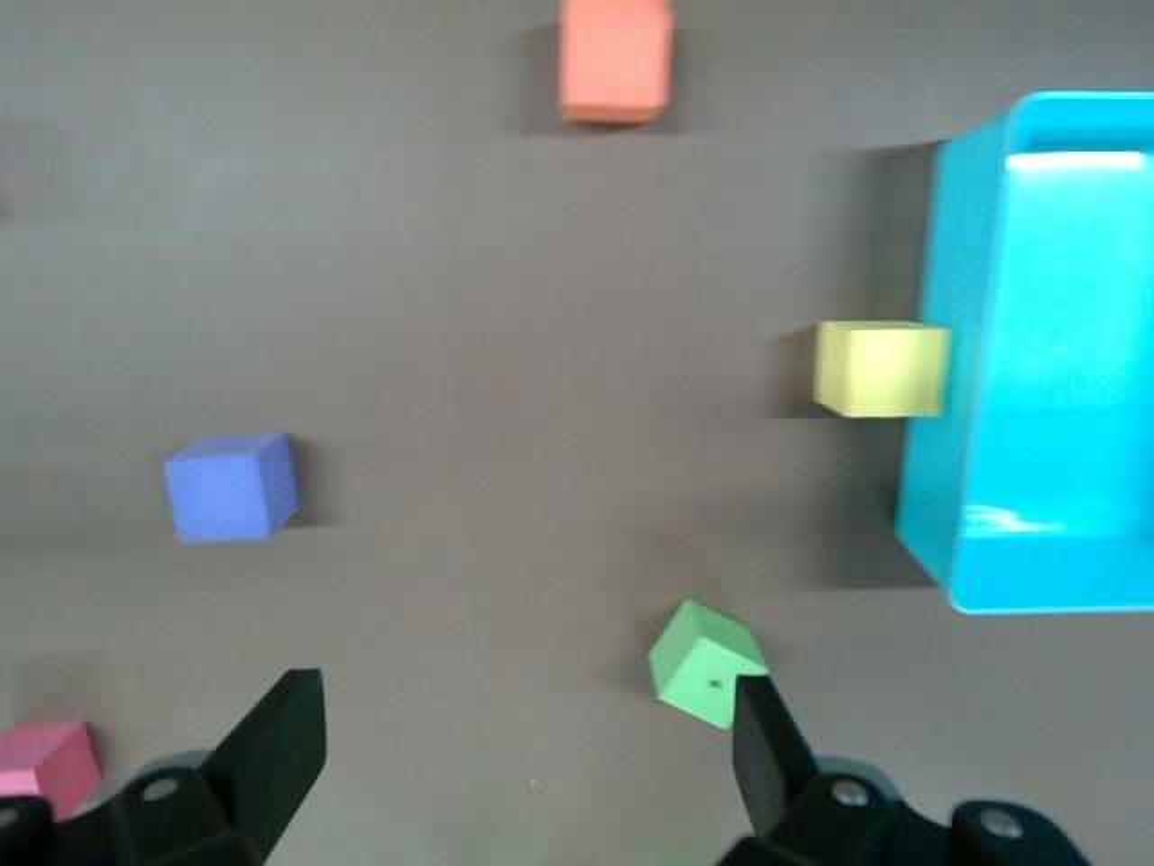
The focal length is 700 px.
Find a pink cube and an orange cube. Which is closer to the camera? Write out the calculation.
Pink cube: pixel (45, 758), depth ≈ 53.3 cm
Orange cube: pixel (615, 40), depth ≈ 40.9 cm
Depths: 40.9 < 53.3
Closer: orange cube
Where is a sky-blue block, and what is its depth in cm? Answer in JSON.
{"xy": [229, 482], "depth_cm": 47.0}
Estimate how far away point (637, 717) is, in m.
0.59
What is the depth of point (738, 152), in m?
0.48
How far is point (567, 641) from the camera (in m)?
0.57
